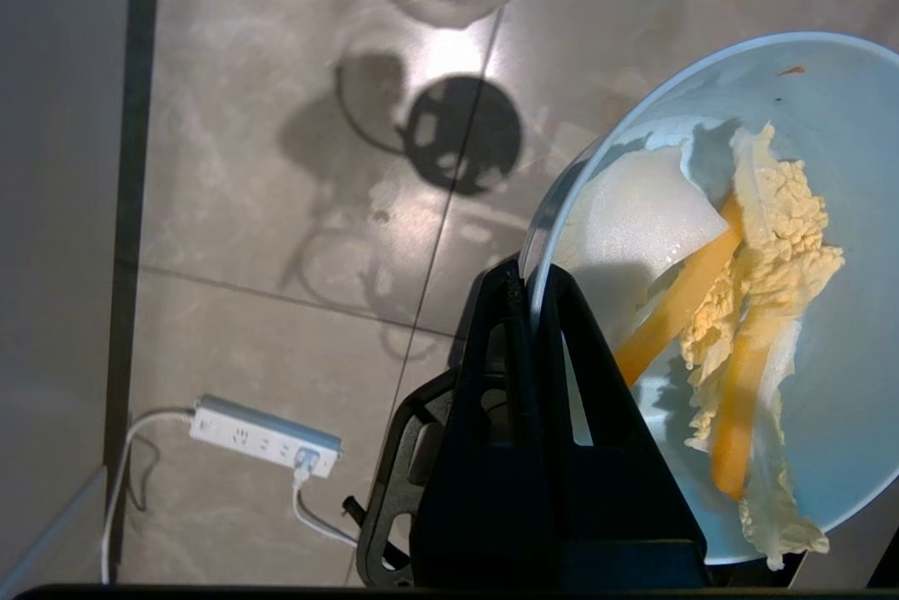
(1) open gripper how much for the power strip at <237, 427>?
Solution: around 6.8cm
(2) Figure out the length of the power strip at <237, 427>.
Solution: around 21.4cm
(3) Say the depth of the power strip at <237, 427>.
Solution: around 79.8cm
